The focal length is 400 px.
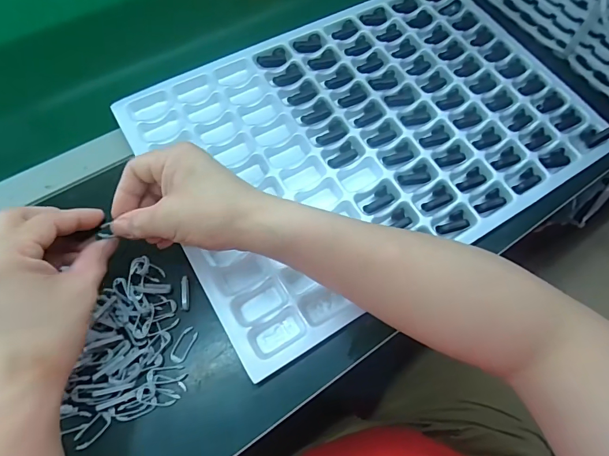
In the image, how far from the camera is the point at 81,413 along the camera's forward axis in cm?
33.2

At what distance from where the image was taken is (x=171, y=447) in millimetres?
332

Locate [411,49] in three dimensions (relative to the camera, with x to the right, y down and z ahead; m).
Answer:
(0.134, -0.224, 0.485)

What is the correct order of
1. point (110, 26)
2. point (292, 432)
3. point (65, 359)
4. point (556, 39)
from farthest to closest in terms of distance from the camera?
point (110, 26) > point (292, 432) > point (556, 39) > point (65, 359)

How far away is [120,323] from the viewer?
0.352m

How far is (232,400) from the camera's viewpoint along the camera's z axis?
0.349 meters

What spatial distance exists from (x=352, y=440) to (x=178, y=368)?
0.644 feet

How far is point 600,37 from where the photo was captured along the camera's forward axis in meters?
0.443

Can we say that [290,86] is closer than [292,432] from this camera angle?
Yes

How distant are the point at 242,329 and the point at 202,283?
0.055 metres

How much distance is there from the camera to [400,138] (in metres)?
0.434

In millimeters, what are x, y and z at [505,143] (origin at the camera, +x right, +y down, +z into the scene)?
(223, -94, 437)

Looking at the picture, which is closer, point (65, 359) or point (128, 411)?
point (65, 359)

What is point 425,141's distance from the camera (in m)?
0.439

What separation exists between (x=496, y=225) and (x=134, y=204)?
0.336 metres

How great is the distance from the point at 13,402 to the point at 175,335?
0.127 m

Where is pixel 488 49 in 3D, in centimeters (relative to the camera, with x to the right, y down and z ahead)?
(23.4, -22.8, 49.4)

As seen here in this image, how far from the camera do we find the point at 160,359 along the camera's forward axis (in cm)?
35.1

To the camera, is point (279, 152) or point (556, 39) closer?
point (279, 152)

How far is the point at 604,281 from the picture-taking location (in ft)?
2.890

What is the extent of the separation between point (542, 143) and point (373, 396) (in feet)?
1.399

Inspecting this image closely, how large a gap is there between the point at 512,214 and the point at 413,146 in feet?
0.398

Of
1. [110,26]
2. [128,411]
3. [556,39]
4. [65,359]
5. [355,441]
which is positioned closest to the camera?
[65,359]
